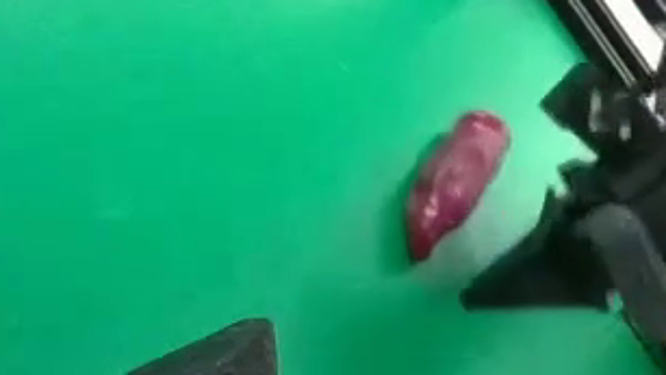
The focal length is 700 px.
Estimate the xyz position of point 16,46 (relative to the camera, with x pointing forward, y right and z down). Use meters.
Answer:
(0.362, -0.142, -0.064)

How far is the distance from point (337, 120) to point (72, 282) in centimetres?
18.4

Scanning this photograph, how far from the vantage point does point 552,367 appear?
43.3 centimetres

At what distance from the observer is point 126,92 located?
0.379 meters

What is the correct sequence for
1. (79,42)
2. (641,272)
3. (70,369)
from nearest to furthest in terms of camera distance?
(641,272) < (70,369) < (79,42)

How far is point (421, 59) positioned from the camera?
1.693ft

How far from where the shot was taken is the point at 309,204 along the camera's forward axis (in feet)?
1.315

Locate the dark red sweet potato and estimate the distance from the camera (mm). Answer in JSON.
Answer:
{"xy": [458, 180], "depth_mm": 431}

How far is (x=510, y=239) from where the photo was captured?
0.471 metres

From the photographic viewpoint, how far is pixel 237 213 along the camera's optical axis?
0.377 metres

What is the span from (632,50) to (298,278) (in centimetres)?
48.0

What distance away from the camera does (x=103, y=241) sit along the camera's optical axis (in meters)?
0.335

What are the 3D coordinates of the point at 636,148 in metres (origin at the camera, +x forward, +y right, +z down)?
(0.328, 0.149, -0.020)

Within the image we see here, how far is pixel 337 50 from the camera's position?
18.60 inches

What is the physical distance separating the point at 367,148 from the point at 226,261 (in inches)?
4.99

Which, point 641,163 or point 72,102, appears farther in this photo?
point 72,102

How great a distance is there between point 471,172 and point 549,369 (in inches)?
5.40
